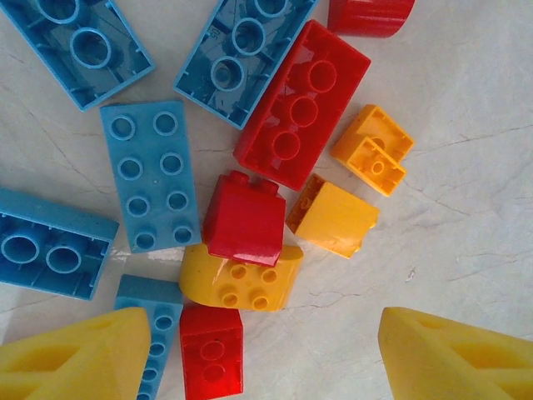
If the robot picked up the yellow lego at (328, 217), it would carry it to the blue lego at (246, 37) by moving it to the left in the frame.
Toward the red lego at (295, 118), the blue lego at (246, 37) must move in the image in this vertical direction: down.
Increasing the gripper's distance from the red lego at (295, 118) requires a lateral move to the left.
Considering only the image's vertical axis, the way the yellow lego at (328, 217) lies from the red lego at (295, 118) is down.
